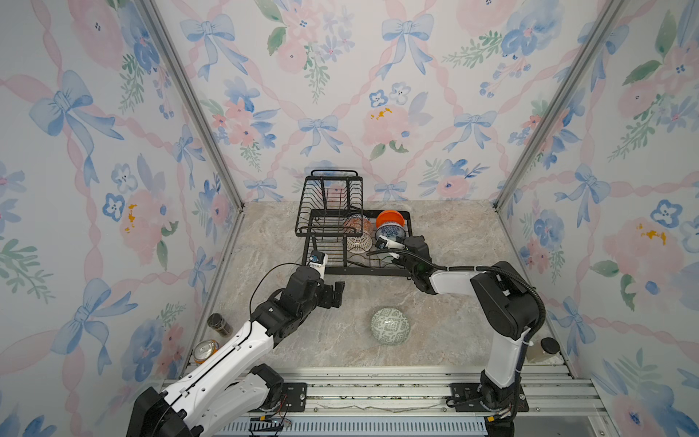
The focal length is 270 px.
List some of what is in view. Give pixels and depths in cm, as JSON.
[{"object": "red patterned bowl", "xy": [357, 223], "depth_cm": 82.1}, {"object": "orange bowl", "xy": [387, 216], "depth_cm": 107.3}, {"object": "green patterned bowl", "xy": [390, 326], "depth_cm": 87.3}]
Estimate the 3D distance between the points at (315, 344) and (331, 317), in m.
0.099
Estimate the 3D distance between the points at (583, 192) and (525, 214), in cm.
27.7
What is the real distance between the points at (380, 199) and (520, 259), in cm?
63.1
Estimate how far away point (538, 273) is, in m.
1.011
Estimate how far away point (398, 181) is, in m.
1.179
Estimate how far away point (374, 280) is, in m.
0.995
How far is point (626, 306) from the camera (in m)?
0.679
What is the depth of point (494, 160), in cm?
109.6
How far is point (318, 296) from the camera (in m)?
0.685
